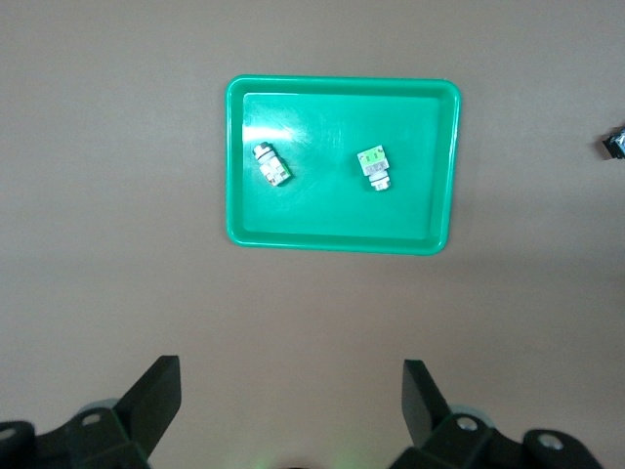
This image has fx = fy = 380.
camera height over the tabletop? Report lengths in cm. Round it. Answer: approx. 59 cm
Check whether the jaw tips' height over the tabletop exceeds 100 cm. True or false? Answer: false
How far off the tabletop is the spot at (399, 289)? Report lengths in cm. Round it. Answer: approx. 0 cm
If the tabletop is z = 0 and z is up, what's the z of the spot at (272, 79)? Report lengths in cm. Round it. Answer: approx. 2 cm
